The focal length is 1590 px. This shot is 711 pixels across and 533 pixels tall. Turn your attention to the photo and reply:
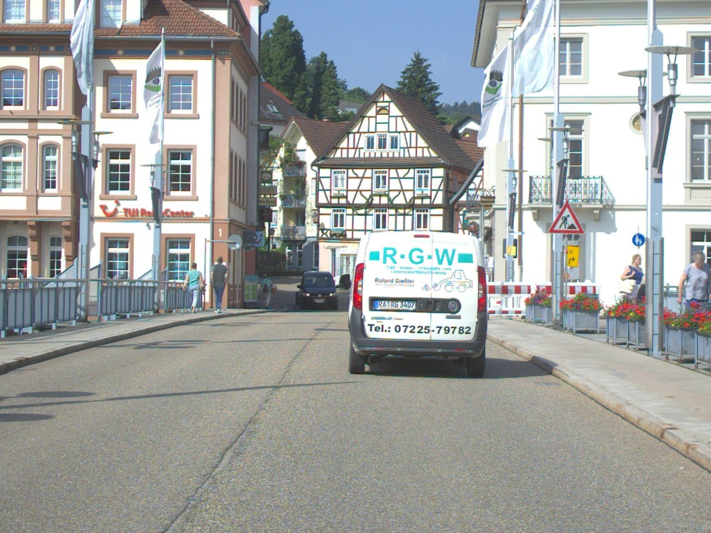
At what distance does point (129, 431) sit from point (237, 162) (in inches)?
1982

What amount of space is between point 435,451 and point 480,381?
23.5 ft

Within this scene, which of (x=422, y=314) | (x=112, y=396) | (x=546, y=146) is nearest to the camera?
(x=112, y=396)

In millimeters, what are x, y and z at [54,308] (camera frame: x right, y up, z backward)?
(-5867, -825, -31021)

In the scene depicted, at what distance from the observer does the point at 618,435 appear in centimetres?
1335

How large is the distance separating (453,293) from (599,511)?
10.5 meters

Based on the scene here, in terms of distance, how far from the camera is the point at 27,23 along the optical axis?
62.0 m

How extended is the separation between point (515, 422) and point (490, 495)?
14.8 ft

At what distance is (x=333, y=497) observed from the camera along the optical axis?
9.49 meters

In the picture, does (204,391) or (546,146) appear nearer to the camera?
(204,391)

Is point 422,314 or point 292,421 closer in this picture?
point 292,421

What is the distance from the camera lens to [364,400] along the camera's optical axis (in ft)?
51.8

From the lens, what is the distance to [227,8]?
6603cm

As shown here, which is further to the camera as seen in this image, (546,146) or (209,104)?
(209,104)

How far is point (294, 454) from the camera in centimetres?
1142

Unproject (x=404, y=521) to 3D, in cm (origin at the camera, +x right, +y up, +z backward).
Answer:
(27, -139, -870)

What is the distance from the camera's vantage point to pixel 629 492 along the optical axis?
1005 centimetres

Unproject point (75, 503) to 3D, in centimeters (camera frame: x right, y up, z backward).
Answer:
(-159, -134, -904)

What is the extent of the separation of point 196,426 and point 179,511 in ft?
14.2

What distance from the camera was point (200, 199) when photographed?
206 feet

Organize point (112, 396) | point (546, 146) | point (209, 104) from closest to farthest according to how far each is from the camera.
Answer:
point (112, 396), point (546, 146), point (209, 104)

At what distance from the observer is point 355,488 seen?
985 centimetres

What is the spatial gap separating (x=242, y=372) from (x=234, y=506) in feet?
33.4
